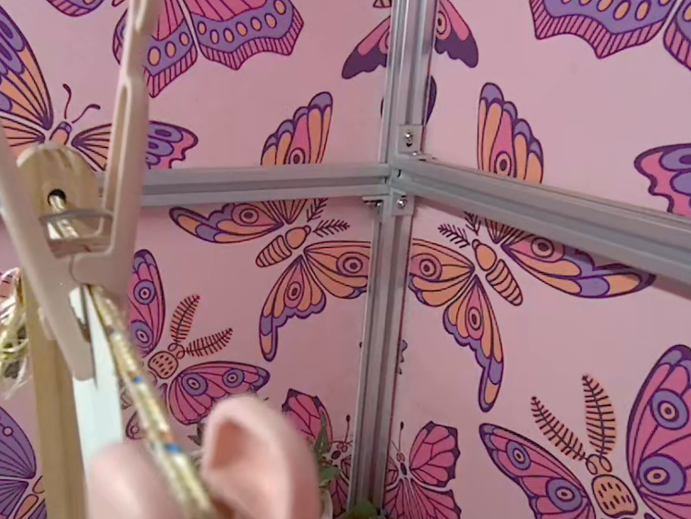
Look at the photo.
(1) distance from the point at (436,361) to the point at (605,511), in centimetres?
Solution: 22.5cm
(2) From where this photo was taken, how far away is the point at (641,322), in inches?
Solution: 19.0in
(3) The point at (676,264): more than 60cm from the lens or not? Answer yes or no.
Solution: No
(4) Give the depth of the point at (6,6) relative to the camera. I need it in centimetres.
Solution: 52.0cm
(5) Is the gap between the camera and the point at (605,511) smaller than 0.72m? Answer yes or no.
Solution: Yes
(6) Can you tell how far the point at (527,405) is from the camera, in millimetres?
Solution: 582mm
